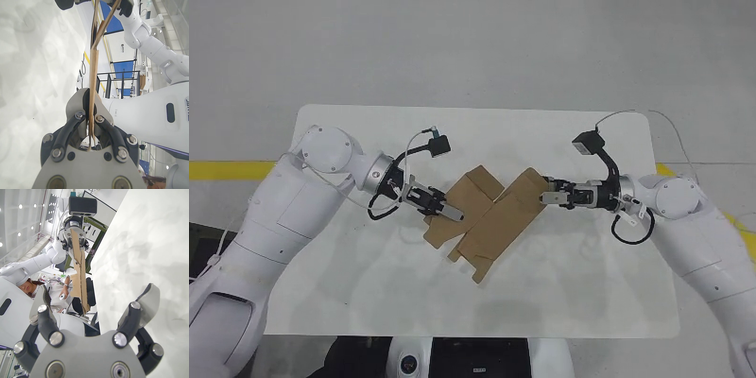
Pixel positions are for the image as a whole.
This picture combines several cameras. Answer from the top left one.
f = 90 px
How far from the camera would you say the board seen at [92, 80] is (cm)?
8.9 centimeters.
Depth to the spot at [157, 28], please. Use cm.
430.1 centimeters.
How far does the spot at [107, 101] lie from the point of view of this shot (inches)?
21.4 inches.
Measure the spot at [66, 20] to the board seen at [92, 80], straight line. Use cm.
42.6 centimeters.
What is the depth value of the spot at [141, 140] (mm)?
395 millimeters.
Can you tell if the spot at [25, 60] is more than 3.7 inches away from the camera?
Yes.
